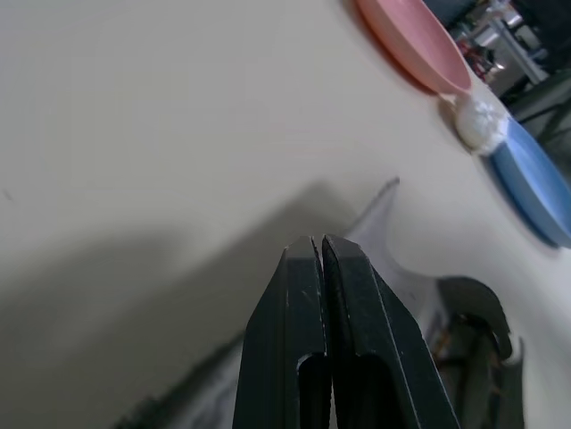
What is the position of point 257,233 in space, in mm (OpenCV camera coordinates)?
(-11, 7, 144)

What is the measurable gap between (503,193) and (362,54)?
0.222 m

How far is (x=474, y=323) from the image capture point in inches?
7.65

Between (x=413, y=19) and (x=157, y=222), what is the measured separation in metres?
0.490

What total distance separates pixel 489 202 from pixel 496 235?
0.143 feet

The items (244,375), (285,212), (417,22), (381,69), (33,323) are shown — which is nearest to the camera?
(244,375)

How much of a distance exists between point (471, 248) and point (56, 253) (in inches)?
10.62

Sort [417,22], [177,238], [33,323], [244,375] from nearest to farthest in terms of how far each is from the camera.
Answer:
[244,375]
[33,323]
[177,238]
[417,22]

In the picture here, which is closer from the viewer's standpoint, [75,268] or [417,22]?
[75,268]

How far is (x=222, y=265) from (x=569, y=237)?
0.422 m

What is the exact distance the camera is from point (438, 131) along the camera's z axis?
350mm

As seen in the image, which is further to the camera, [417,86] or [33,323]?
[417,86]

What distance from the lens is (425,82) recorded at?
35.9 cm

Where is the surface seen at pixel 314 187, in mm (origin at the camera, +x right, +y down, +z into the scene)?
(15, -15, 182)

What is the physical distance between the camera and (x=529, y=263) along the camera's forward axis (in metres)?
0.339

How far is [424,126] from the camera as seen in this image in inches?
13.08

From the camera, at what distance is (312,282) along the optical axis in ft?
0.229

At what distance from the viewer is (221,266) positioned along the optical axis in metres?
0.128

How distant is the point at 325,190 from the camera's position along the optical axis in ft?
0.611

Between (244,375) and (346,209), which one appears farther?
(346,209)

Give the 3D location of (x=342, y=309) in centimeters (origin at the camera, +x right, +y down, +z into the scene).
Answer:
(1.1, 1.8, 6.7)

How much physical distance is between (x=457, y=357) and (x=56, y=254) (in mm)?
182

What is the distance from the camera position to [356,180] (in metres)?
0.208
